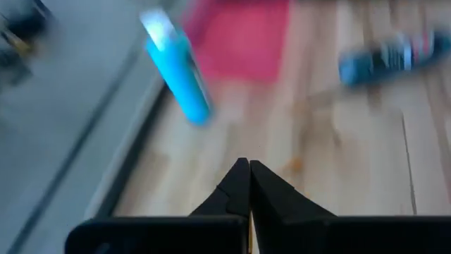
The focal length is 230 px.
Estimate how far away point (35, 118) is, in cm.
172.2
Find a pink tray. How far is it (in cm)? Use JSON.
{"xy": [239, 39], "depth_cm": 44.8}
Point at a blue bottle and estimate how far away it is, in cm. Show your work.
Location: (178, 67)
Edge pixels: (161, 75), (191, 57)
Span in the image = √((191 - 161)² + (75 - 57)²) = 35 px
Real span ≈ 4.4 cm
Distance = focal length · real span / span in the image = 230 · 4.4 / 35 = 28.9 cm
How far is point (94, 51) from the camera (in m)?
2.018
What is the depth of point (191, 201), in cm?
30.1
